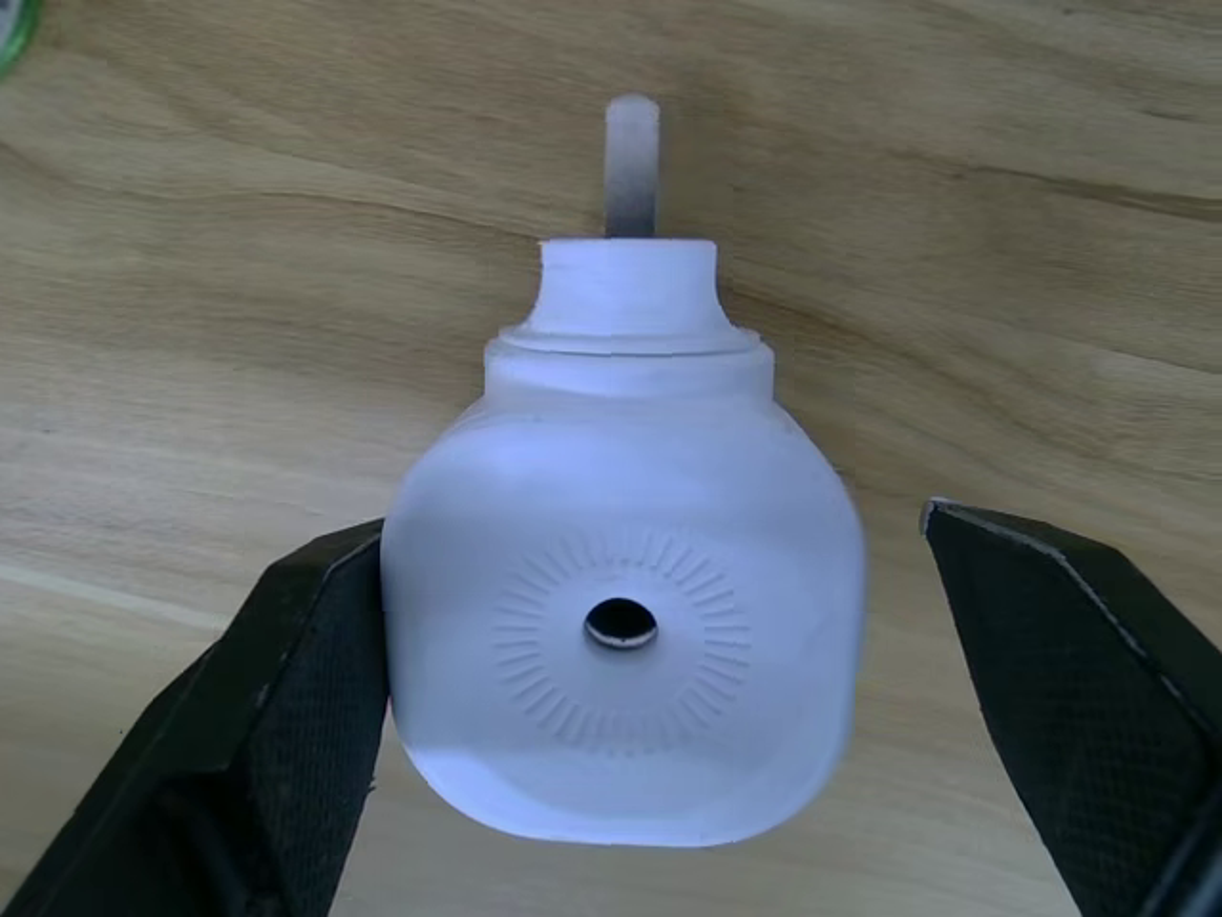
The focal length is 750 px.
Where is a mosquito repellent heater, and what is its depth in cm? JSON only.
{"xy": [623, 629], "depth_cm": 8.6}
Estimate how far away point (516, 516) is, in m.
0.080
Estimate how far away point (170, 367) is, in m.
0.120
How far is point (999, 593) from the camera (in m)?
0.086
